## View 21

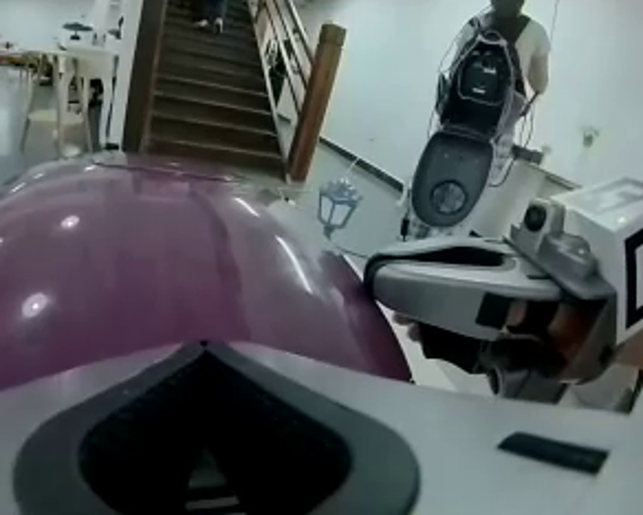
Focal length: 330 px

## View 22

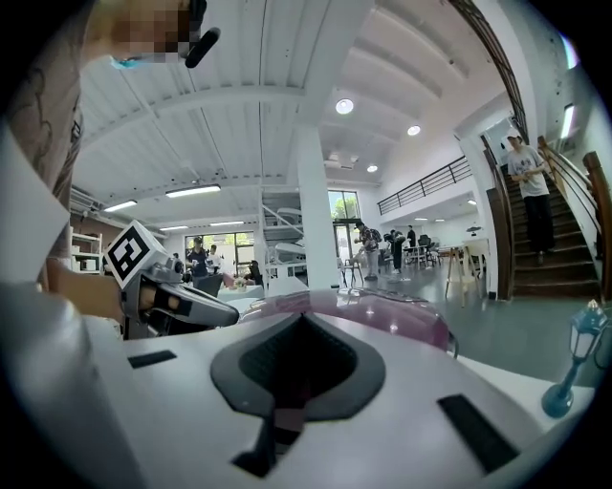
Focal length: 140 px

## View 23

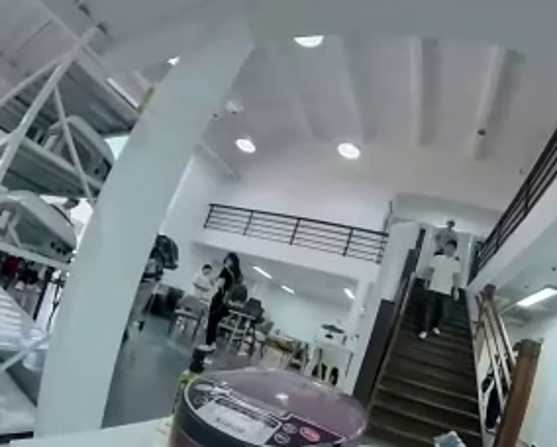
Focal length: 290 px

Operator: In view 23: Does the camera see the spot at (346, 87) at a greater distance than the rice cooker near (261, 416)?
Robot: yes
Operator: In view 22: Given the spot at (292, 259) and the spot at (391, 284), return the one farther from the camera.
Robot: Farther: the spot at (391, 284)
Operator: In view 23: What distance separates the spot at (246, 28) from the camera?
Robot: The spot at (246, 28) sits about 1.77 metres away.
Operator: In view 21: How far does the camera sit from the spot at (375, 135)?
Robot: Its depth is about 3.78 metres.
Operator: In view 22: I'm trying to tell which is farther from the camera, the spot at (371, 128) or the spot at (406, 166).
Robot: I'd go with the spot at (406, 166).
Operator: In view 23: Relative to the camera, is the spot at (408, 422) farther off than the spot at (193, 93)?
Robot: yes
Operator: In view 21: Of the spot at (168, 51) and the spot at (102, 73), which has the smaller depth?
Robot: Closer: the spot at (102, 73)
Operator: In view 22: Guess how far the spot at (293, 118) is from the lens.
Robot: Close to 1.62 metres.
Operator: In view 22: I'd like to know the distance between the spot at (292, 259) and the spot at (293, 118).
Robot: Roughly 1.89 metres.
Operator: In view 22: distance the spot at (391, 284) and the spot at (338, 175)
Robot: I get 5.61 metres.
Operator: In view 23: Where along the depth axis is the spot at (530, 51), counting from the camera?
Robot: It's roughly 1.10 metres from the lens.
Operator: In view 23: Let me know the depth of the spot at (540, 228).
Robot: 2.36 metres.
